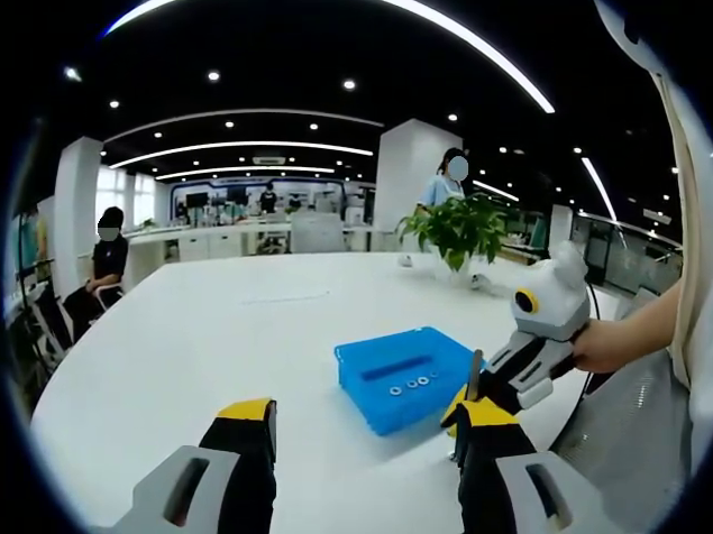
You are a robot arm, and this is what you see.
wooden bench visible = no
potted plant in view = yes
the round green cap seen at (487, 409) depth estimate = no round green cap visible
